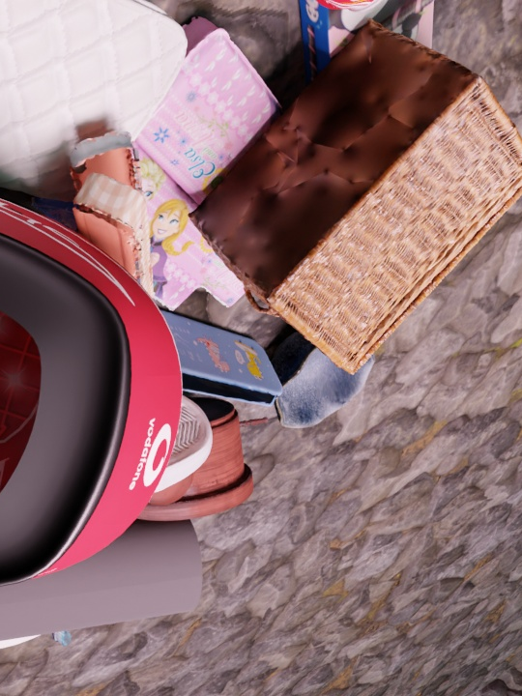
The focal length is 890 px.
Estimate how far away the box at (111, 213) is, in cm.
53.3
